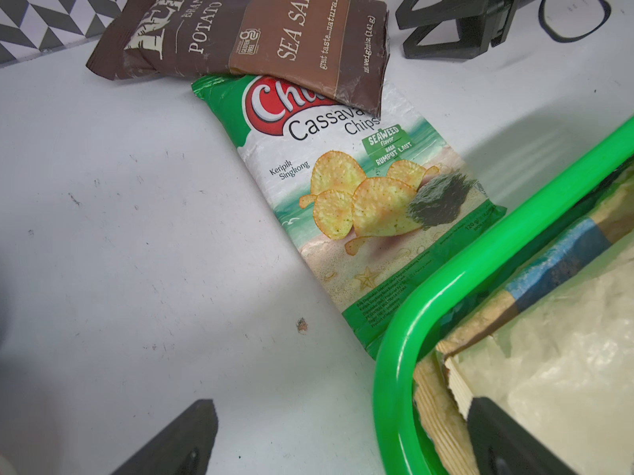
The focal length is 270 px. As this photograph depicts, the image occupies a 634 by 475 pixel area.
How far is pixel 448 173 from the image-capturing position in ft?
0.861

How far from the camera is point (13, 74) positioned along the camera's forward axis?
0.317 m

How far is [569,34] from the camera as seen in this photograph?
344mm

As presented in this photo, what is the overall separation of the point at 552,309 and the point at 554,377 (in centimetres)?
3.3

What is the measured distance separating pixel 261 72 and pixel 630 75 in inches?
17.31

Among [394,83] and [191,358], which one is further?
[394,83]

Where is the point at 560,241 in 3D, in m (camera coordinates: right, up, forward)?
(0.162, -0.002, 0.170)

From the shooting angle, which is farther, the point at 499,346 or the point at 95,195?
the point at 95,195

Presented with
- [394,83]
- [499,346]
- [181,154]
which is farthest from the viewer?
[394,83]

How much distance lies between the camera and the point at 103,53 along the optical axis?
27.7 cm

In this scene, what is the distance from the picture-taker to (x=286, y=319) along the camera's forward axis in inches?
8.57

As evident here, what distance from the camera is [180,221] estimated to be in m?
0.251

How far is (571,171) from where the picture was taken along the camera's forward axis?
0.526ft

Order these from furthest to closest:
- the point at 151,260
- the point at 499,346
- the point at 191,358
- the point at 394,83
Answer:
the point at 394,83 → the point at 151,260 → the point at 191,358 → the point at 499,346

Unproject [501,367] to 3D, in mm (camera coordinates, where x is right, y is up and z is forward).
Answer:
(91, -60, 124)

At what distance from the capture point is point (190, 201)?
0.848 ft

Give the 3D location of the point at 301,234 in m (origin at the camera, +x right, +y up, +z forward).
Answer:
(-0.012, 0.002, 0.240)

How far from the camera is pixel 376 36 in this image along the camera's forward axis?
0.992 ft

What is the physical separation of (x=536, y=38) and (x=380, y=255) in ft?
1.155

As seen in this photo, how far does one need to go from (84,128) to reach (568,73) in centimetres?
54.5

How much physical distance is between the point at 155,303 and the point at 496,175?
0.338 meters

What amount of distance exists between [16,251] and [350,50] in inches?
13.90
